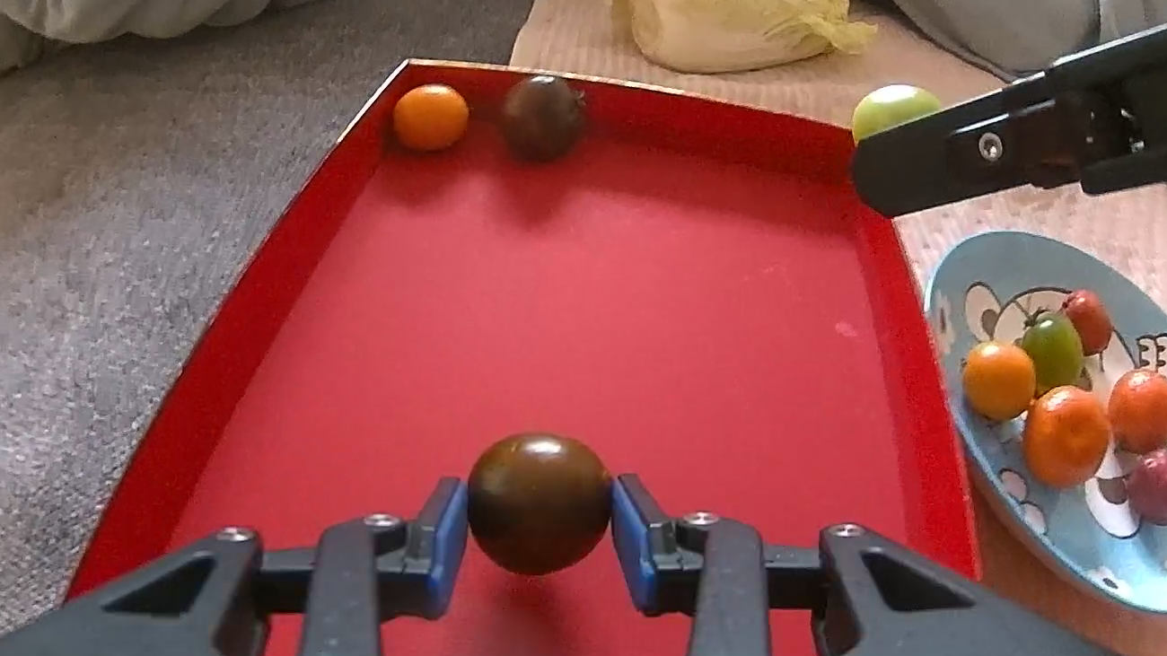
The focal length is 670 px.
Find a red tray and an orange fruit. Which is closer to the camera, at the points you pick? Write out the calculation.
Red tray: at (615, 335), depth ≈ 24.6 cm
Orange fruit: at (431, 117), depth ≈ 30.4 cm
Depths: 24.6 < 30.4
Closer: red tray
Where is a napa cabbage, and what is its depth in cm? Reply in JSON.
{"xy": [732, 13], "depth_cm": 36.4}
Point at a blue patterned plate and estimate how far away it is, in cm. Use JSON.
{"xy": [974, 281], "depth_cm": 26.2}
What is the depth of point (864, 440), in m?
0.216
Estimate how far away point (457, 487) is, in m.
0.139
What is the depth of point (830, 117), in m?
0.361
